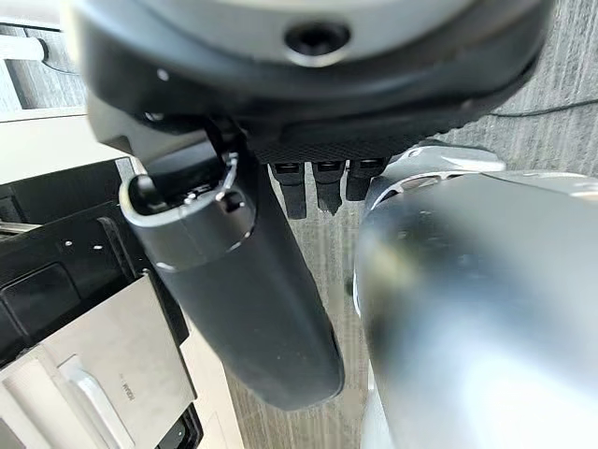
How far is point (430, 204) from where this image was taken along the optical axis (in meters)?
0.107

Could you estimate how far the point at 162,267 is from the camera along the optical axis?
0.234ft

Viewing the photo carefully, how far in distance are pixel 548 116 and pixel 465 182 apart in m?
0.572

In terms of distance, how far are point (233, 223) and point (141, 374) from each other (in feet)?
1.727

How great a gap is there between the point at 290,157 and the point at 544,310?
7.1 cm

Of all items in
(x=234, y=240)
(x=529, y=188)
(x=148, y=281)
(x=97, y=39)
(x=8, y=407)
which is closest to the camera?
(x=97, y=39)

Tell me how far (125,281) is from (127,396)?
0.615ft

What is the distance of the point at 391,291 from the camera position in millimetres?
90

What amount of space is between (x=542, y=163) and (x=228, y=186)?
2.197ft

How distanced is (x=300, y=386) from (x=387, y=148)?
82mm

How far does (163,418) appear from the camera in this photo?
20.60 inches

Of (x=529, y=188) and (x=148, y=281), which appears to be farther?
(x=148, y=281)

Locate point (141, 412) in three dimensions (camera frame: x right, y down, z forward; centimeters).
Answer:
(-26.3, 30.2, 47.8)

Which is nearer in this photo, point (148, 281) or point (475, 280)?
point (475, 280)

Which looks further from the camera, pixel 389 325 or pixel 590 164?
pixel 590 164

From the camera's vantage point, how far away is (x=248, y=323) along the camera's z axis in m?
0.080

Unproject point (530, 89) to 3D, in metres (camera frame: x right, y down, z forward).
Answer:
(0.407, -0.251, 0.487)

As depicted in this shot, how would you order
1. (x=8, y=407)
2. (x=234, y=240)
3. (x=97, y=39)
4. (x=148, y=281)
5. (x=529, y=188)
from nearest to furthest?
(x=97, y=39) → (x=234, y=240) → (x=529, y=188) → (x=8, y=407) → (x=148, y=281)

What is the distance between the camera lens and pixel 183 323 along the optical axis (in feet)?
1.788

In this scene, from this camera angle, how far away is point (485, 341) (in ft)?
0.203

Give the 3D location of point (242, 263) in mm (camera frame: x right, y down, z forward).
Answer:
(-14, 8, 72)

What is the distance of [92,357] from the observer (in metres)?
0.403

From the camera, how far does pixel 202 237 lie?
65 mm
